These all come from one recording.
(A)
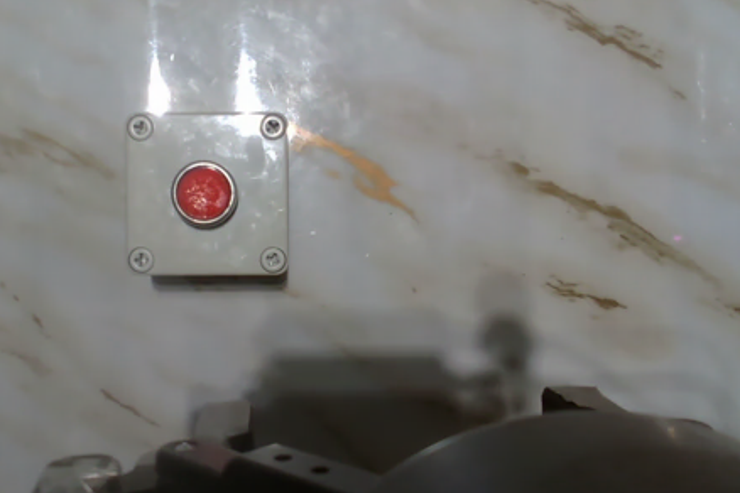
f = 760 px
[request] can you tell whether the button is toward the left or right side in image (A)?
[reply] left
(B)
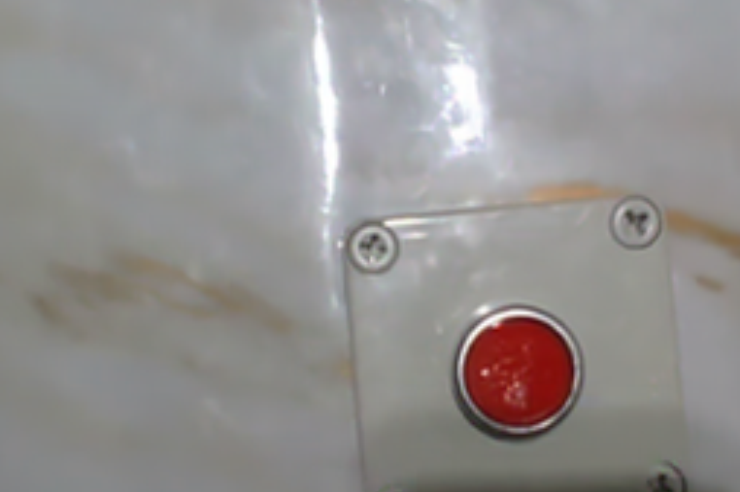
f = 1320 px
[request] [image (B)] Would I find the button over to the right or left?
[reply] right
